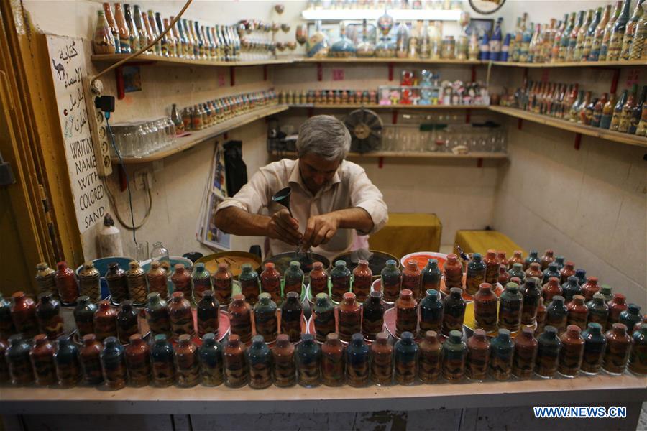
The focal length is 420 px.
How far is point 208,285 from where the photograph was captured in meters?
1.39

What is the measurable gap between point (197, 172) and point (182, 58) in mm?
980

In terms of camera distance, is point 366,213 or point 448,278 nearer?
point 448,278

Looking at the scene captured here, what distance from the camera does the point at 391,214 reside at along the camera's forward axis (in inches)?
188

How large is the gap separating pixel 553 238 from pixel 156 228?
10.5ft

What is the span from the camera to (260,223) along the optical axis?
74.0 inches

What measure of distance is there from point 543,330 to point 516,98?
351cm

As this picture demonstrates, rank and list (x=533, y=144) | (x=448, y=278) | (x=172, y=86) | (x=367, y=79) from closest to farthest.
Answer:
(x=448, y=278) → (x=172, y=86) → (x=533, y=144) → (x=367, y=79)

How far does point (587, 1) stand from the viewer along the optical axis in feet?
10.2

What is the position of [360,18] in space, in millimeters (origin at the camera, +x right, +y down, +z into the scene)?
(392, -2090, 4488)

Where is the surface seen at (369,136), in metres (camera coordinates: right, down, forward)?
(0.49, -0.85, 4.59)

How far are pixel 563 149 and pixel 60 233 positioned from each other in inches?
142

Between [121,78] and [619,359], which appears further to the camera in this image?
[121,78]

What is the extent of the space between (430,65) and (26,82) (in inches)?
162

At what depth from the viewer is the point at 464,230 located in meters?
4.81

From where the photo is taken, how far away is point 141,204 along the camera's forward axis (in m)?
2.46

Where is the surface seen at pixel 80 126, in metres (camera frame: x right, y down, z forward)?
(-1.08, -0.39, 1.88)

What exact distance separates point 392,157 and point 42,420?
14.5ft

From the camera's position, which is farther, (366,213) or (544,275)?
(366,213)

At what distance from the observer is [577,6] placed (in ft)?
10.6

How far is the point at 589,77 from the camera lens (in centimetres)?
317

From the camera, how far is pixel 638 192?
8.57 feet

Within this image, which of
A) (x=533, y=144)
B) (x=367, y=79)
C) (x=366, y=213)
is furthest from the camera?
(x=367, y=79)
